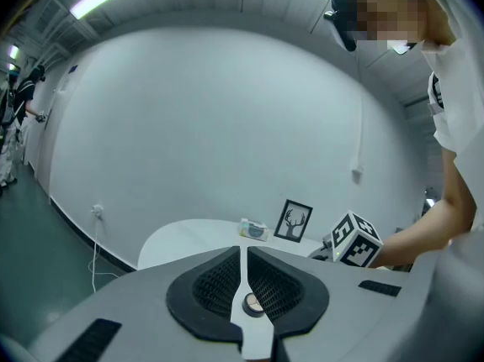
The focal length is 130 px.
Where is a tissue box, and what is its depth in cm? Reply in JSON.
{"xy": [251, 229], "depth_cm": 51.0}
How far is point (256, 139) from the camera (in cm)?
70.0
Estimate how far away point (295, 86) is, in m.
0.693
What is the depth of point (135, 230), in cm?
69.1
